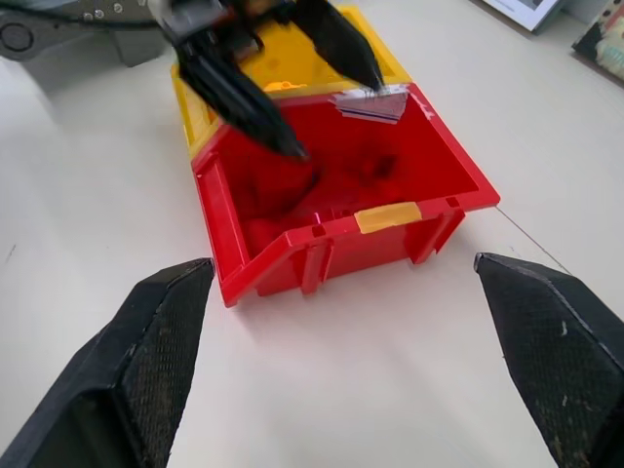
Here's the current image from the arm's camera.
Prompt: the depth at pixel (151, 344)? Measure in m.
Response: Approximately 0.065 m.

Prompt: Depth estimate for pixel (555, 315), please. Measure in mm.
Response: Approximately 70 mm.

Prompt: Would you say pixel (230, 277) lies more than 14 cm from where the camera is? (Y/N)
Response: Y.

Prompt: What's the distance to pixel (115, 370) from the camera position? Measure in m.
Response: Approximately 0.057 m.

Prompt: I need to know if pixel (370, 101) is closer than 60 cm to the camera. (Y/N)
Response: Y.

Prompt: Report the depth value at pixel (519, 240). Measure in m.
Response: Approximately 0.313 m.

